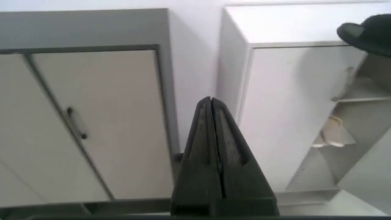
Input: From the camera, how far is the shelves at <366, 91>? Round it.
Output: 58 cm.
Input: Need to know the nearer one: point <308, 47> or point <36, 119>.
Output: Point <308, 47>.
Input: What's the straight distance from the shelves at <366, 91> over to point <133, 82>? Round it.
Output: 66 cm.
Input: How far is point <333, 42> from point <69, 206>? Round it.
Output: 98 cm.
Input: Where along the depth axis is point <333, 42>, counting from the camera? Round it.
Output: 37 cm.
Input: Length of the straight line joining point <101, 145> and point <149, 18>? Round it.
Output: 35 cm.
